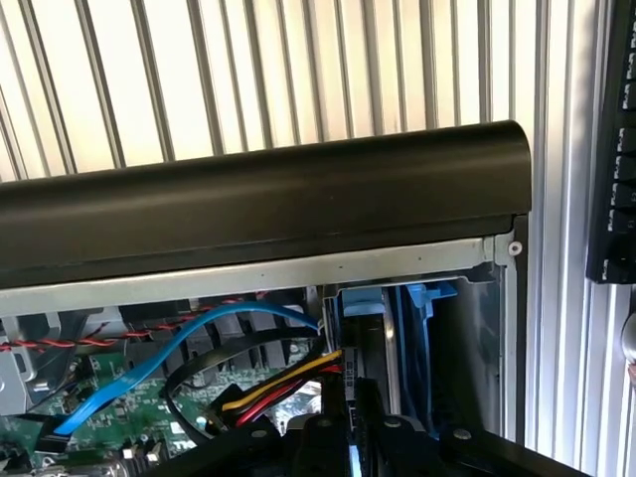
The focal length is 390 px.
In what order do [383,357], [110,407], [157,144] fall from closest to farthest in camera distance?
[383,357], [157,144], [110,407]

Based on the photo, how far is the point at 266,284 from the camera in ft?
0.46

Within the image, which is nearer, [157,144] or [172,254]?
[172,254]

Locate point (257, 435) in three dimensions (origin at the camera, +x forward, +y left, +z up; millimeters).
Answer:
(96, 15, -47)

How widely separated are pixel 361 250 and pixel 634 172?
0.24 m

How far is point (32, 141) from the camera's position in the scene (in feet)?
0.98

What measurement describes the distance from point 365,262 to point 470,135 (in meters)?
0.06

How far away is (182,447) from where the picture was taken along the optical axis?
0.34m

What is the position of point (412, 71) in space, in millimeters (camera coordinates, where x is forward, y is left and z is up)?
(282, -69, 125)

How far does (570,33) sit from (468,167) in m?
0.23

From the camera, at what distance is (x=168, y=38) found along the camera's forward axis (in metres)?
0.28

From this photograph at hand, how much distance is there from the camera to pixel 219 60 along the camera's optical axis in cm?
28.3

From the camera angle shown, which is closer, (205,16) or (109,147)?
(205,16)

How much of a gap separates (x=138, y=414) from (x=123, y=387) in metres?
0.18

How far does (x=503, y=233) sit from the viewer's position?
0.445 ft

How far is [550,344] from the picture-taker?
334 mm

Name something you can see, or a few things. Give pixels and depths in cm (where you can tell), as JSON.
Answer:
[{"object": "disk", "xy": [363, 301], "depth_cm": 15.4}, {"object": "blue data cable", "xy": [150, 371]}]

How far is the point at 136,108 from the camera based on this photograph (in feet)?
0.96
